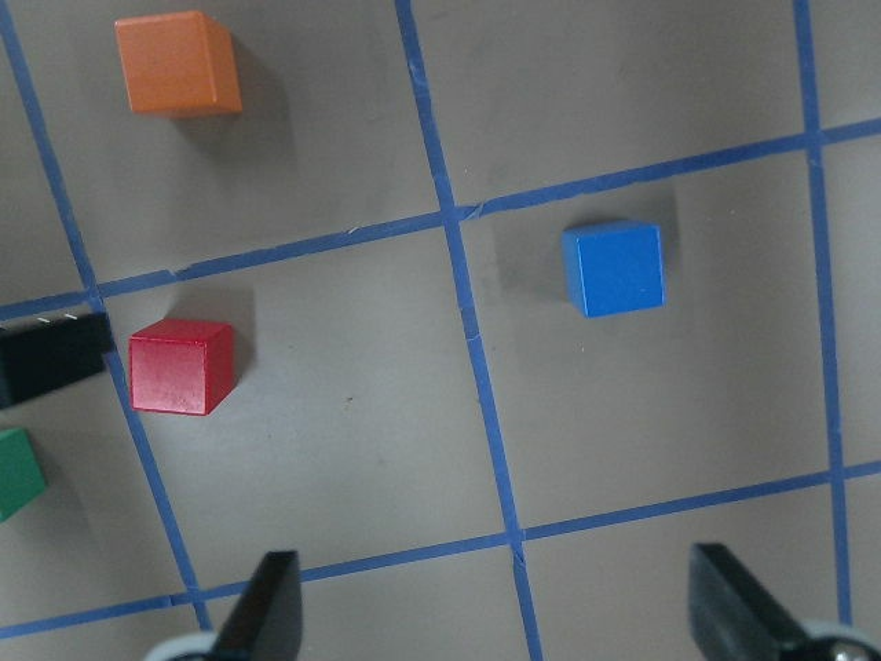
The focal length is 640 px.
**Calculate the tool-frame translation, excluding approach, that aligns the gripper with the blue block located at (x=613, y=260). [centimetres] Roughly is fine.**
It's 9 cm to the right and 7 cm up.

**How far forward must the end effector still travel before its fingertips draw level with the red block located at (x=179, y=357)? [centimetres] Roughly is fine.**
23 cm from the fingertips.

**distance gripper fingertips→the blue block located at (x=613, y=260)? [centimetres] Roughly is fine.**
roughly 25 cm

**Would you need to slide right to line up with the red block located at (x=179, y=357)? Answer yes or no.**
No

